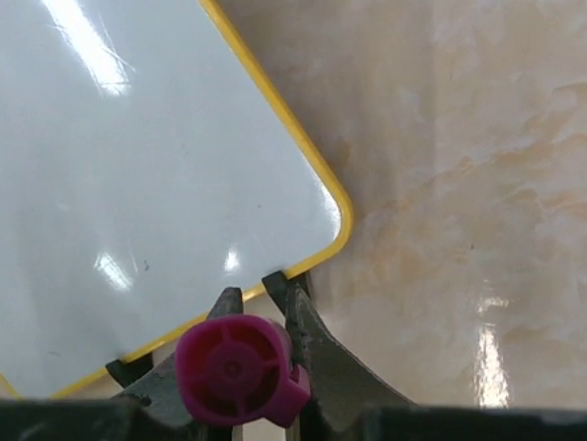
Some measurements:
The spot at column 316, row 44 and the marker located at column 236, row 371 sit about 0.314 meters from each other.
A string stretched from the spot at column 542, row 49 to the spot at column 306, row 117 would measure 0.143 meters.
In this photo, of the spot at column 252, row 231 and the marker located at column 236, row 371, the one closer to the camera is the marker located at column 236, row 371.
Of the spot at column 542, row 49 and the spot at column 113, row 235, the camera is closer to the spot at column 542, row 49.
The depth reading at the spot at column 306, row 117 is 0.348 meters.
